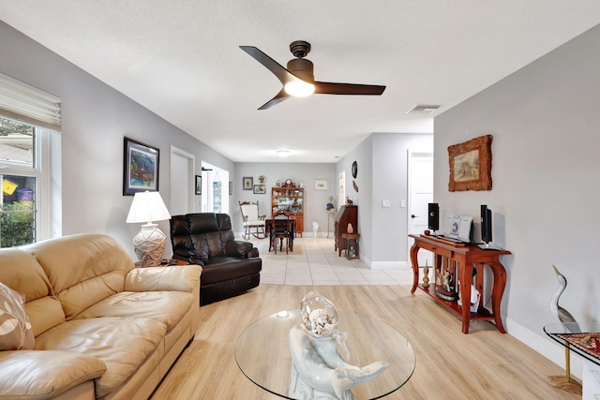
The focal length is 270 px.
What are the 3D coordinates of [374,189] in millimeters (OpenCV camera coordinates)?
(1273, -176, 4645)

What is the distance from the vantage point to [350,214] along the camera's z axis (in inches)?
227

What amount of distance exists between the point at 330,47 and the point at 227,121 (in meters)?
2.36

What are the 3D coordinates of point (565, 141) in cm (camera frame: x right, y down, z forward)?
(193, -42, 198)

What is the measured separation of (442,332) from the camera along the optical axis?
2533 millimetres

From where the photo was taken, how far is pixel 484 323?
2691mm

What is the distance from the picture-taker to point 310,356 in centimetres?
129

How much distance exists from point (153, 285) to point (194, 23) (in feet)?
6.49

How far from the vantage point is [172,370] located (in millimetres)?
1938

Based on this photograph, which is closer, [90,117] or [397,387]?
[397,387]

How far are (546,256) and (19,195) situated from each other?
13.2ft

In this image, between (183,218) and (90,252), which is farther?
(183,218)

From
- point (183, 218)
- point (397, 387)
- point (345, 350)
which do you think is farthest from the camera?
point (183, 218)

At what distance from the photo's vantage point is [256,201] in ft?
28.3

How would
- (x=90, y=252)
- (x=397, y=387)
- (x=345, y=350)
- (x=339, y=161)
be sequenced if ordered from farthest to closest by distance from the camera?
(x=339, y=161)
(x=90, y=252)
(x=345, y=350)
(x=397, y=387)

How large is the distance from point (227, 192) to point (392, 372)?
23.0 ft

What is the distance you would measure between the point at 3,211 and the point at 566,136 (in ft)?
13.2

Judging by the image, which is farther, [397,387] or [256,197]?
[256,197]

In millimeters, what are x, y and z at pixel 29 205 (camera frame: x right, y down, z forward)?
(-2051, 43, 2062)

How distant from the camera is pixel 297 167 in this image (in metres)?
8.64

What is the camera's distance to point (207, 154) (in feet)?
19.3

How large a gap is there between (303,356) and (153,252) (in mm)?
2116

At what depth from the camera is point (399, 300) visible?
10.9 feet
